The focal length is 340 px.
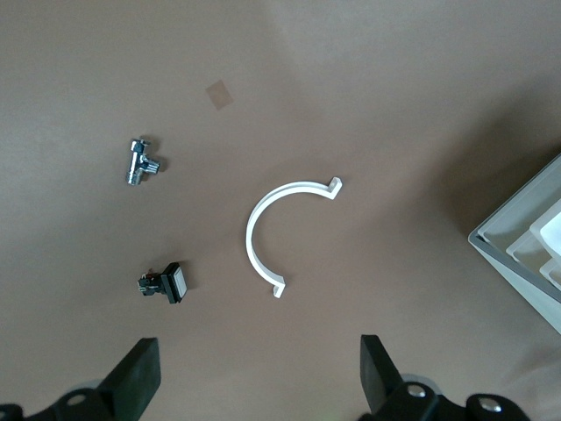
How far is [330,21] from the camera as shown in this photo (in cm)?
40.9

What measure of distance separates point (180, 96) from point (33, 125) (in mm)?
181

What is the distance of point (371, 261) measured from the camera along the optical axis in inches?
20.91

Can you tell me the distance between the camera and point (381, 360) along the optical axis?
0.407 ft

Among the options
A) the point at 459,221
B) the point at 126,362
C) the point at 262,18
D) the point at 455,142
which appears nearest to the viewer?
the point at 126,362

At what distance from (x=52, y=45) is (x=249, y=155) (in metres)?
0.257

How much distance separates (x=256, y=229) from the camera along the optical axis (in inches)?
19.31

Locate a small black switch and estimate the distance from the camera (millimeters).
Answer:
(167, 283), 472 millimeters

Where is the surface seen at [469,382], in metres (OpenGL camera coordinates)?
(0.358, -0.324, -0.648)

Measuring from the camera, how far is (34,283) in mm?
480

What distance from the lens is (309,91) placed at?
0.434 meters

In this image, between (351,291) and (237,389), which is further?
(237,389)

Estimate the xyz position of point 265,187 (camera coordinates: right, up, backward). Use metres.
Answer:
(-0.025, 0.037, -0.471)

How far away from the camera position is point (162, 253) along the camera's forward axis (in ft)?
1.596

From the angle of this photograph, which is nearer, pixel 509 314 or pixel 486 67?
pixel 486 67

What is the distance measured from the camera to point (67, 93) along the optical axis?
0.403m

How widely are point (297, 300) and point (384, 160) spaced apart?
25.2 centimetres

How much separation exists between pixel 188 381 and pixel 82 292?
0.743 ft
